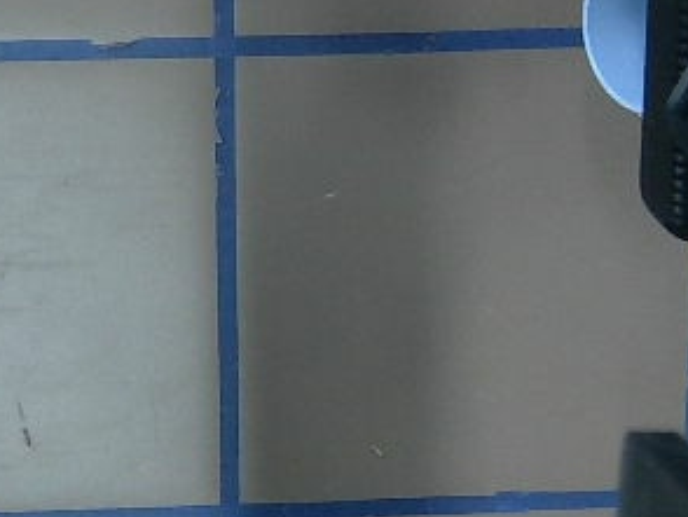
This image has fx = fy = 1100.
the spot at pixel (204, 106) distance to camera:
0.516 m
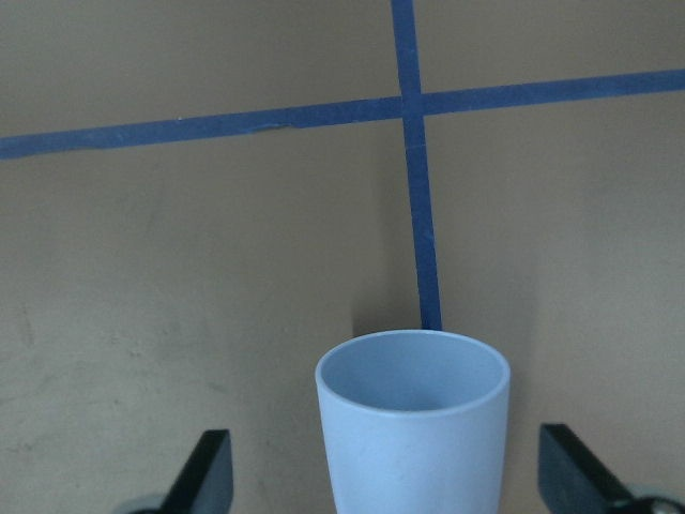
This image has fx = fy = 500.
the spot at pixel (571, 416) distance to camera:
0.252 m
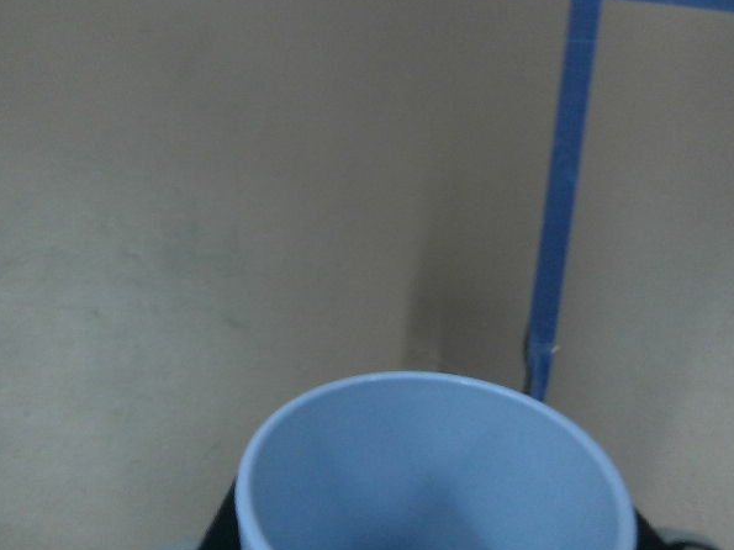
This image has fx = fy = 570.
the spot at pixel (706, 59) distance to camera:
0.185 m
